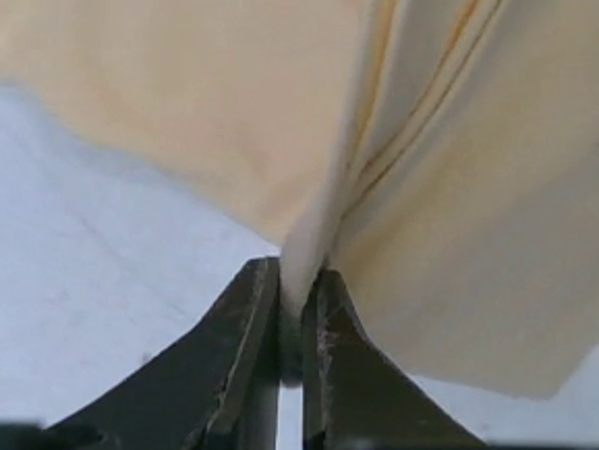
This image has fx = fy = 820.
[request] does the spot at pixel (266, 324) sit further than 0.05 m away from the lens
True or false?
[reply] True.
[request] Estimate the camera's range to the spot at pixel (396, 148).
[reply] Roughly 0.177 m.
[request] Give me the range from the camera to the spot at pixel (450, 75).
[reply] Roughly 0.184 m.
